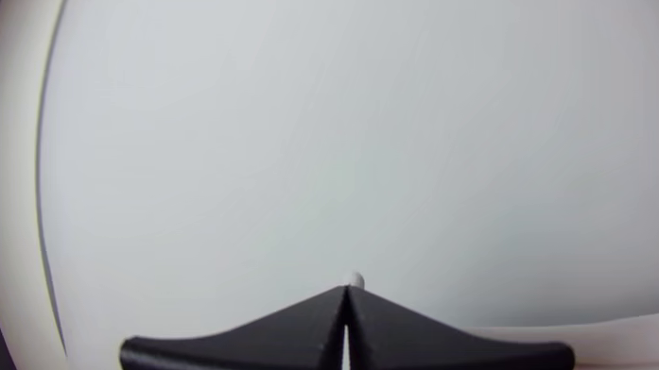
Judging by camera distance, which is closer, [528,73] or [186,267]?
[528,73]

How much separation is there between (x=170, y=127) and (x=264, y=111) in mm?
152

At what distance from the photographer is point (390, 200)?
40.9 centimetres

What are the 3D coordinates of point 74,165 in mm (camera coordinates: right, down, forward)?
(-483, -46, 478)

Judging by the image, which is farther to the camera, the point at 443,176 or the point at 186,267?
the point at 186,267

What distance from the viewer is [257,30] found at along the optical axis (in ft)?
1.366

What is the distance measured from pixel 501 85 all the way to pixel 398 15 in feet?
0.542

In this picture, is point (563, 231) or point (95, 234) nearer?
point (563, 231)

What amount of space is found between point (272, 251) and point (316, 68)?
25.2cm

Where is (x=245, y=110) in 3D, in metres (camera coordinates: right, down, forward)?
(-0.114, -0.101, 0.426)

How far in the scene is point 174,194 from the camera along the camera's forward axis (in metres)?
0.449

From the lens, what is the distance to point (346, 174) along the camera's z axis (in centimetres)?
41.4

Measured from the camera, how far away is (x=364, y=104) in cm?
40.6

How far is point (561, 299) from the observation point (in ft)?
1.273

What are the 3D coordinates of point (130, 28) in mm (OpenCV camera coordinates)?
(-351, -280, 447)

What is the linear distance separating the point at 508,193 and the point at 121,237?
0.601 m

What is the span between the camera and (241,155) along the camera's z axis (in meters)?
0.431

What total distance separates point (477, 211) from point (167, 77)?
0.486m

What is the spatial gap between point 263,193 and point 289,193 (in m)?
0.037

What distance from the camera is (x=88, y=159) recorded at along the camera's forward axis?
47.2 centimetres

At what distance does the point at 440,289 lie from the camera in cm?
41.0
